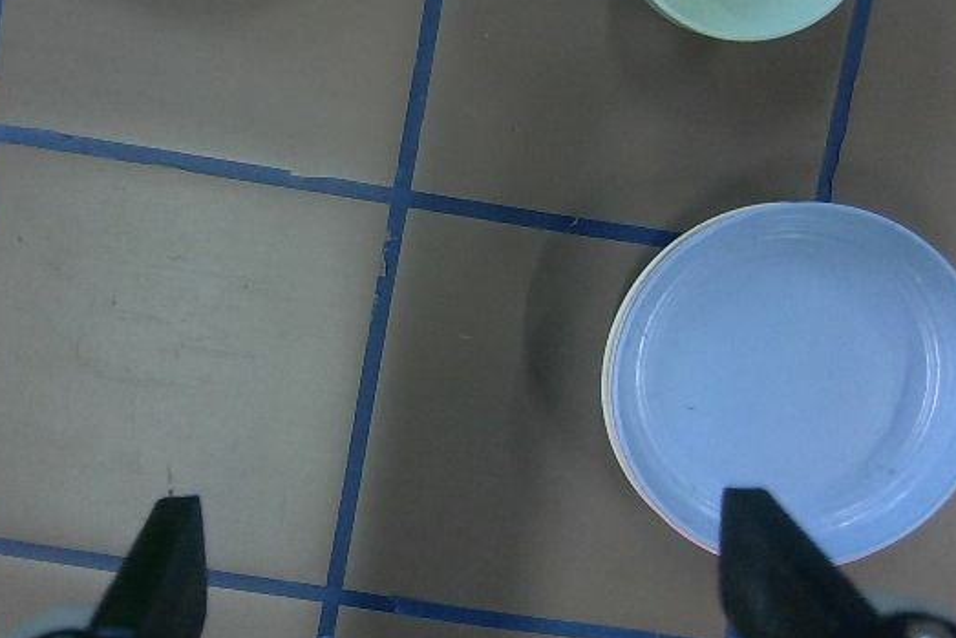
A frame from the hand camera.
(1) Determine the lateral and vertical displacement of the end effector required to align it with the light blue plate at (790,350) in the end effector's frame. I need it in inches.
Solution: Right 8.5 inches; down 2.4 inches.
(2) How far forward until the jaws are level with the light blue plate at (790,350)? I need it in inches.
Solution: Around 12.9 inches.
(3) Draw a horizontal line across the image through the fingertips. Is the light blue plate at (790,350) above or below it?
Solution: Above.
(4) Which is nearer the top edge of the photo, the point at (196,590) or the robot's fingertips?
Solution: The robot's fingertips.
